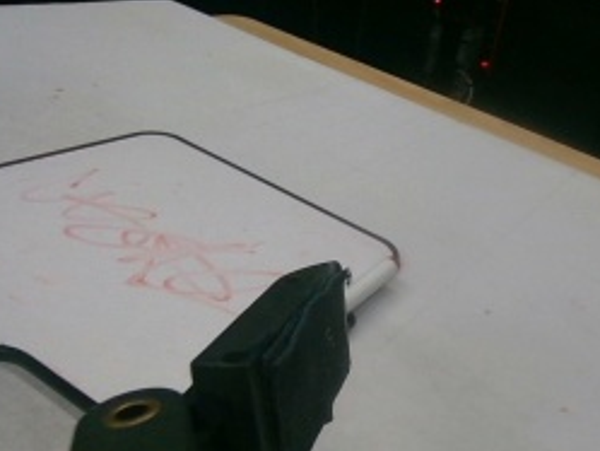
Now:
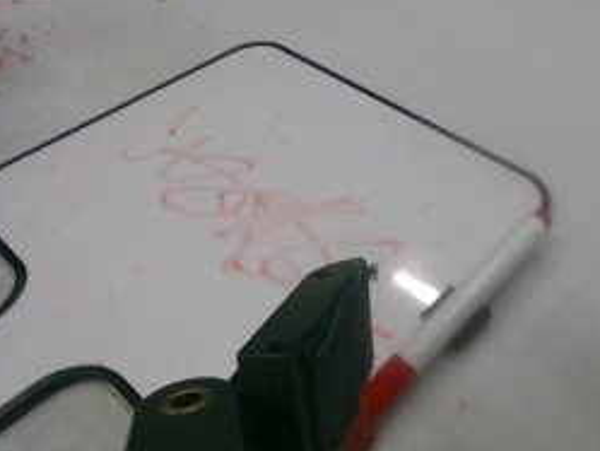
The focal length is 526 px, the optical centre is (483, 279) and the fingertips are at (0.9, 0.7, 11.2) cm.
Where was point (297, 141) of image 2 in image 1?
[195, 202]
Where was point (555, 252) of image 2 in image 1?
[400, 288]
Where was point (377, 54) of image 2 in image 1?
[264, 153]
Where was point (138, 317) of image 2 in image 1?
[44, 313]
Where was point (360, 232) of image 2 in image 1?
[250, 266]
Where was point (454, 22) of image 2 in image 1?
[327, 141]
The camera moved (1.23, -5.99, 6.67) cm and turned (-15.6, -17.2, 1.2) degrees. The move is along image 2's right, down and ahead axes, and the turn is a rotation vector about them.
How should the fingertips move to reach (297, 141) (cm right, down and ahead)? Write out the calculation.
Match in image 1: (195, 202)
Lens distortion: small
Corrected for the turn = (195, 202) rotated by (15.6, 17.2, -1.2) degrees = (360, 67)
Parallax in y = 67 - 141 = -74 px
Pixels from centre = 67 - 279 = -212 px
Depth = (focal length · move down - pixels from centre · move ahead) / parallax = (526 · (-5.99) - (-212) · 6.67) / (-74) = (-3150.74 - (-1414.04)) / (-74) = -1736.7 / (-74) = 23.5 cm
Right of the camera = (x - centre x) · depth / focal length = (297 - 483) · 23.5 / 526 = -8.3 cm
Down from the camera = (y - centre y) · depth / focal length = (141 - 279) · 23.5 / 526 = -6.2 cm
Offset = (right, down, depth) - fingertips = (-8.3, -6.2, 23.5) - (0.9, 0.7, 11.2) = (-9.2, -6.9, 12.3) cm
Between the fingers? no
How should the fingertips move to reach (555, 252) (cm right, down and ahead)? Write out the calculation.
Match in image 1: (400, 288)
Lens distortion: small
Corrected for the turn = (400, 288) rotated by (15.6, 17.2, -1.2) degrees = (559, 141)
Parallax in y = 141 - 252 = -111 px
Pixels from centre = 141 - 279 = -138 px
Depth = (focal length · move down - pixels from centre · move ahead) / parallax = (526 · (-5.99) - (-138) · 6.67) / (-111) = (-3150.74 - (-920.46)) / (-111) = -2230.28 / (-111) = 20.1 cm
Right of the camera = (x - centre x) · depth / focal length = (555 - 483) · 20.1 / 526 = 2.8 cm
Down from the camera = (y - centre y) · depth / focal length = (252 - 279) · 20.1 / 526 = -1.0 cm
Offset = (right, down, depth) - fingertips = (2.8, -1.0, 20.1) - (0.9, 0.7, 11.2) = (1.9, -1.7, 8.9) cm
Between the fingers? no
